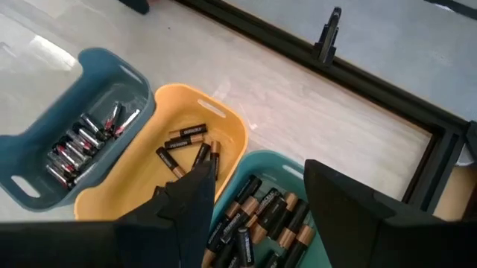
Project the fingertip-to-green tray near (260, 216) vector onto the approach axis: how long is it? (Unit: centimetres) -> 9.7 centimetres
how much to nudge the hand left or right for the slate-blue tray near (82, 145)
(Unit: centimetres) -> left: 18.8 centimetres
Robot, is the orange tray near (186, 145) under 13 centimetres from your finger tips? -> no
How far does the hand have to reach forward to get level with the slate-blue tray near (82, 145)? (Unit: centimetres) -> 15.4 centimetres
Going by the picture from the wrist, should the gripper shift up or shift down to point at the green tray near (260, 216)? -> down
